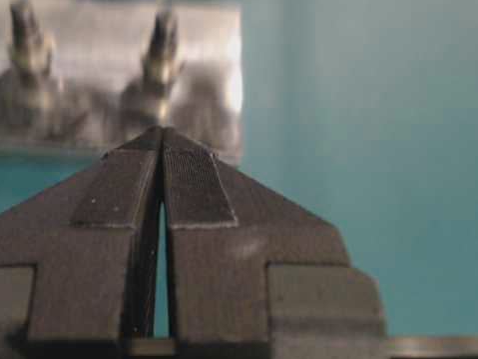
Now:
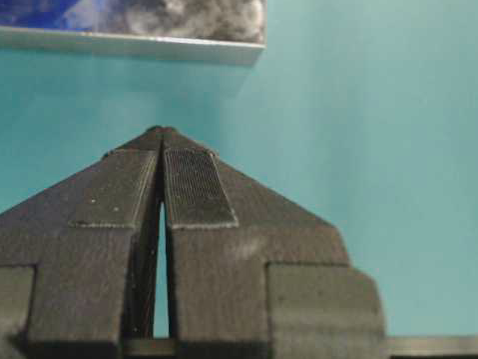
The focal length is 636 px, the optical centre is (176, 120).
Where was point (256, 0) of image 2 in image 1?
[233, 126]
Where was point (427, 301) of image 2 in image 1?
out of view
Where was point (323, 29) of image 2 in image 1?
[288, 154]
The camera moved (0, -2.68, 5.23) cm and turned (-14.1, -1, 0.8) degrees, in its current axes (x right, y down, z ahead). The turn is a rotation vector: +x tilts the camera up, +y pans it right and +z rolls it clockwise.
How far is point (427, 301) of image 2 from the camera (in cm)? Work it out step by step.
In image 1: out of view, so can't triangulate
Depth: about 27.0 cm
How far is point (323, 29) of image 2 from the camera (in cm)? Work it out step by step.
In image 1: (288, 154)
Lens distortion: small
Without the rotation = (288, 154) rotated by (14.1, 1, -0.8) degrees = (301, -6)
Disparity in y = -6 - 29 = -35 px
Pixels from centre = -6 - 120 = -126 px
Depth = (focal length * move down - pixels from centre * move ahead) / disparity = (636 * (-2.68) - (-126) * 5.23) / (-35) = (-1704.48 - (-658.98)) / (-35) = -1045.5 / (-35) = 29.9 cm
